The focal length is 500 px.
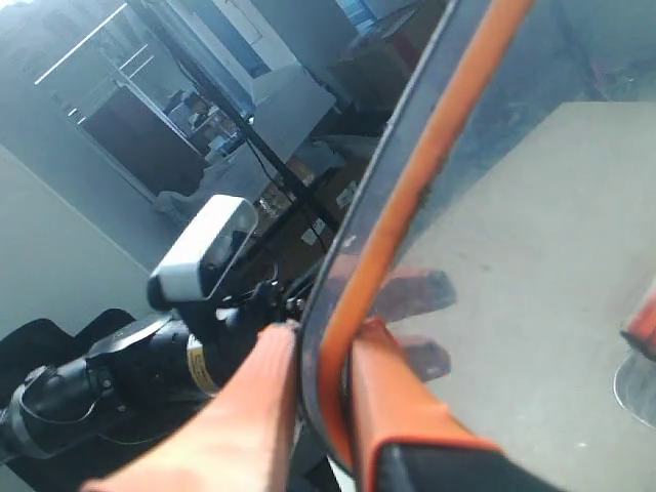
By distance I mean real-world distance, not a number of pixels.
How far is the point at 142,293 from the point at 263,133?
0.761m

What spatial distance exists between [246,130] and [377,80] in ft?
2.399

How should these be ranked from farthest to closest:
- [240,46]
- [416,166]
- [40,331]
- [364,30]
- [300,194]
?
[240,46] > [364,30] > [300,194] > [40,331] > [416,166]

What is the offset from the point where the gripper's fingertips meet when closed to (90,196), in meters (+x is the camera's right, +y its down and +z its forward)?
(-0.777, -0.125, 1.558)

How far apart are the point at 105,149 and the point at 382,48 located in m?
1.479

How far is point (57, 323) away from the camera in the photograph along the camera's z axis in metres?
1.420

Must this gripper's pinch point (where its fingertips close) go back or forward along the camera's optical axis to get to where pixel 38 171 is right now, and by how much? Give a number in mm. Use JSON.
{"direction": "forward", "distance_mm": 1319}

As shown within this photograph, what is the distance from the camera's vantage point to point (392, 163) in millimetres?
90

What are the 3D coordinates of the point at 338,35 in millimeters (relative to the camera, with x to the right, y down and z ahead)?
(62, -945, 2534)

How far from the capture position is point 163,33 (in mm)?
1446

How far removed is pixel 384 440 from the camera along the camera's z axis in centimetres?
7.1

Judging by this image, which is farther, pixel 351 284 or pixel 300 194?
pixel 300 194

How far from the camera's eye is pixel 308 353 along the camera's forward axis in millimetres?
101

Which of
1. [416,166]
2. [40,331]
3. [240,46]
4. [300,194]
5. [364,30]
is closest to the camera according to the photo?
[416,166]

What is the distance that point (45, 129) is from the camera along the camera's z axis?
1880 mm

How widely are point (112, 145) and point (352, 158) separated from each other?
4.015ft

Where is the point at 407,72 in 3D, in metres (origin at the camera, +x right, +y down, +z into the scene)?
(0.298, -0.559, 1.862)

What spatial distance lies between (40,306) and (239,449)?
1554 mm

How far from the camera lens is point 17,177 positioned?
1384mm

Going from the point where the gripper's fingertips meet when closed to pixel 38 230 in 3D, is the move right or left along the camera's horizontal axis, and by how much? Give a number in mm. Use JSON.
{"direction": "left", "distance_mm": 792}

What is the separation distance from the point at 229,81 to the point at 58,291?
3.198 meters

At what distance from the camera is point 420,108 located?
8.6 cm

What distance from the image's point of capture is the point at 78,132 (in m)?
2.339

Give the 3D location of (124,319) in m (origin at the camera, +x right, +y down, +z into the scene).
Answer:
(-0.511, 0.240, 1.287)

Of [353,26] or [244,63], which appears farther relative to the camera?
[244,63]

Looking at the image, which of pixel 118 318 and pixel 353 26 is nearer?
pixel 118 318

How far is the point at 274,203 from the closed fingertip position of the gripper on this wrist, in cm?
185.1
